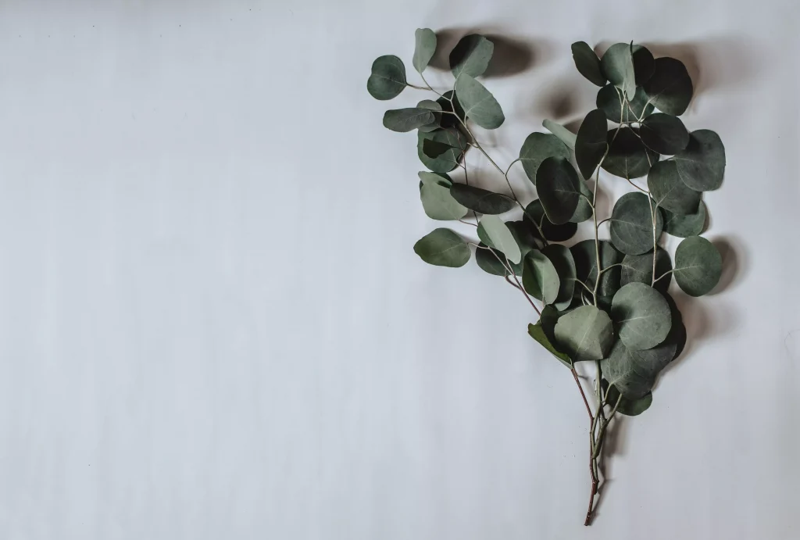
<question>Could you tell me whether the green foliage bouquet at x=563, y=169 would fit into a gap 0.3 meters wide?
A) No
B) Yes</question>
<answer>B</answer>
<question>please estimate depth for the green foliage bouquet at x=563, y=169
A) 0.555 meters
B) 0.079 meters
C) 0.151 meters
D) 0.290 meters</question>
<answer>A</answer>
